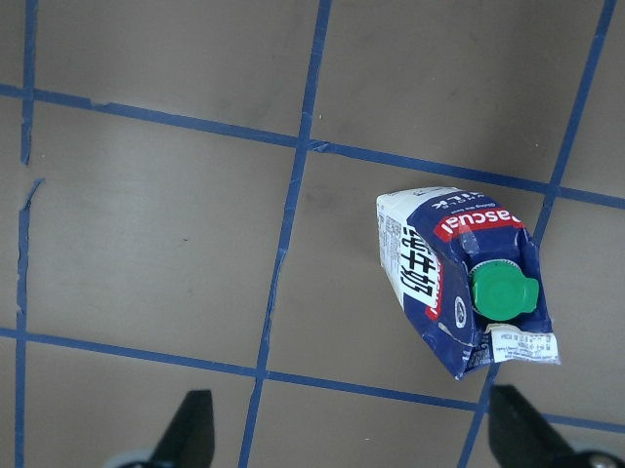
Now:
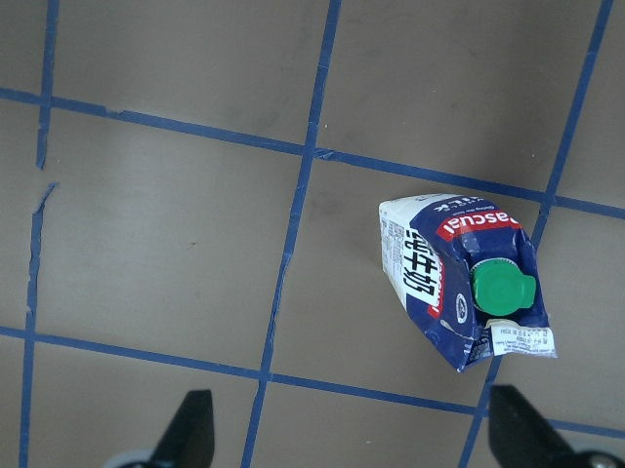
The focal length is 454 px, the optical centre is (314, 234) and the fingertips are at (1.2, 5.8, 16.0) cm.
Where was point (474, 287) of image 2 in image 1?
[473, 290]
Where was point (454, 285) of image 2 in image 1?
[453, 287]
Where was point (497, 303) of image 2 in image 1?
[498, 308]
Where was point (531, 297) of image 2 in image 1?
[534, 301]
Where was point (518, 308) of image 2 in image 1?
[519, 313]
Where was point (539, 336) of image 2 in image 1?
[542, 342]
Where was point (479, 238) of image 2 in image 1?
[479, 238]
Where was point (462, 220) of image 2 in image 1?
[461, 219]
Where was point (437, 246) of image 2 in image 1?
[435, 246]
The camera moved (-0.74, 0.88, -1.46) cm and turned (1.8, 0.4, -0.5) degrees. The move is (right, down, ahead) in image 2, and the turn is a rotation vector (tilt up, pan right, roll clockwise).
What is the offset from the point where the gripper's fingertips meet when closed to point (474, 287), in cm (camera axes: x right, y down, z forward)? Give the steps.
Match in image 1: (473, 290)
Lens distortion: small
Without the rotation = (473, 290) rotated by (-1.8, -0.4, 0.5) degrees = (470, 306)
Parallax in y = 306 - 287 = 19 px
Pixels from centre = 306 - 234 = 72 px
Depth = (focal length * move down - pixels from centre * move ahead) / parallax = (454 * 0.88 - 72 * (-1.46)) / 19 = (399.52 - (-105.12)) / 19 = 504.64 / 19 = 26.6 cm
Right of the camera = (x - centre x) * depth / focal length = (474 - 314) * 26.6 / 454 = 9.4 cm
Down from the camera = (y - centre y) * depth / focal length = (287 - 234) * 26.6 / 454 = 3.1 cm
Offset = (right, down, depth) - fingertips = (9.4, 3.1, 26.6) - (1.2, 5.8, 16.0) = (8.2, -2.7, 10.6) cm
Would closing now pinch that exact spot? no
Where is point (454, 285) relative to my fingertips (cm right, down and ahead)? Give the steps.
Match in image 1: (453, 287)
Lens distortion: small
Without the rotation = (453, 287) rotated by (-1.8, -0.4, 0.5) degrees = (450, 303)
Parallax in y = 303 - 285 = 18 px
Pixels from centre = 303 - 234 = 69 px
Depth = (focal length * move down - pixels from centre * move ahead) / parallax = (454 * 0.88 - 69 * (-1.46)) / 18 = (399.52 - (-100.74)) / 18 = 500.26 / 18 = 27.8 cm
Right of the camera = (x - centre x) * depth / focal length = (454 - 314) * 27.8 / 454 = 8.6 cm
Down from the camera = (y - centre y) * depth / focal length = (285 - 234) * 27.8 / 454 = 3.1 cm
Offset = (right, down, depth) - fingertips = (8.6, 3.1, 27.8) - (1.2, 5.8, 16.0) = (7.4, -2.7, 11.8) cm
Would closing now pinch that exact spot? no
